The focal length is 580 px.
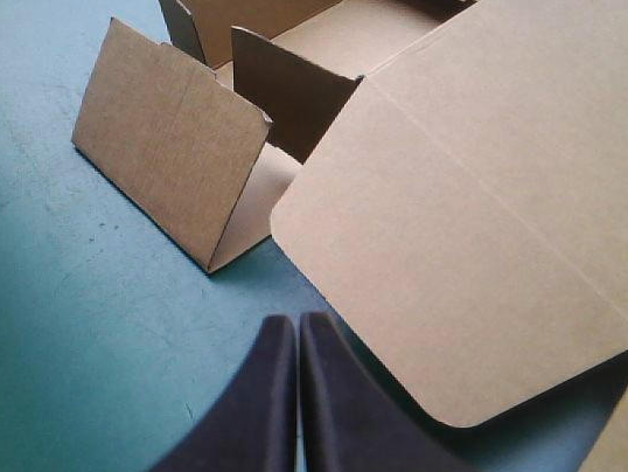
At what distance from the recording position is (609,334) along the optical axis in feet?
0.70

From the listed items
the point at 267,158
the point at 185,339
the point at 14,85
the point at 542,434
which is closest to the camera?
the point at 542,434

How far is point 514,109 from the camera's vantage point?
236 millimetres

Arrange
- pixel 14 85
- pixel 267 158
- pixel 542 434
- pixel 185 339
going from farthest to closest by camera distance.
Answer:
pixel 14 85
pixel 267 158
pixel 185 339
pixel 542 434

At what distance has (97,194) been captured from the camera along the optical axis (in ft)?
1.30

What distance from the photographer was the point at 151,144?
1.213 ft

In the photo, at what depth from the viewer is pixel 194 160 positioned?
1.130 ft

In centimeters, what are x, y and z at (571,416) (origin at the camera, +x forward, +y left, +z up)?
(28.1, -11.9, -8.3)

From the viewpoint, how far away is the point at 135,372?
0.31 m

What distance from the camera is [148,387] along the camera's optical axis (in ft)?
0.98

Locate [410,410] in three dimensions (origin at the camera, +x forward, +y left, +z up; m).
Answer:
(0.287, -0.046, -0.084)

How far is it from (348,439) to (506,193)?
17.6 centimetres

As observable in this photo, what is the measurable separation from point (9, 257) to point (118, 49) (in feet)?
0.51

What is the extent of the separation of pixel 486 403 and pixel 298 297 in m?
0.13

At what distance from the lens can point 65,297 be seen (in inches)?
13.43

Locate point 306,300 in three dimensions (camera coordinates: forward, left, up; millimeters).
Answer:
(329, 4, -37)

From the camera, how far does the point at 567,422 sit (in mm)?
279

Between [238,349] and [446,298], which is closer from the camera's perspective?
[446,298]

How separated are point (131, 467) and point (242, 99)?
19.4cm

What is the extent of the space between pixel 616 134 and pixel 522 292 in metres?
0.07

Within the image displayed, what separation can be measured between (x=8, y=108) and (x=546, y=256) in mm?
442

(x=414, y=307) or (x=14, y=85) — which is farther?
(x=14, y=85)

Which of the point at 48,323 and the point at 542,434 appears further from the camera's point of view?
the point at 48,323
